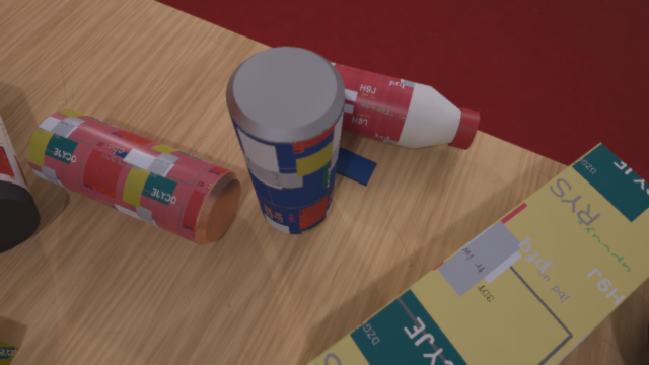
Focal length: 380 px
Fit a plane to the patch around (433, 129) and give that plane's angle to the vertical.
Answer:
33°
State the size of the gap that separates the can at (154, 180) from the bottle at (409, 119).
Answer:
6.9 cm
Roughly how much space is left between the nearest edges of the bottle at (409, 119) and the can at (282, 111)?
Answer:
3.5 cm
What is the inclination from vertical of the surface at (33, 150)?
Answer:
53°
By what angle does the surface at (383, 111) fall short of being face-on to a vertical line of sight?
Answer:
41°
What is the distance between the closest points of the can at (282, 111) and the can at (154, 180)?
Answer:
1.2 cm
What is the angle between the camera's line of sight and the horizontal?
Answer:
65°
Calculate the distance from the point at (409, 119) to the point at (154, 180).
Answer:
17.5 cm
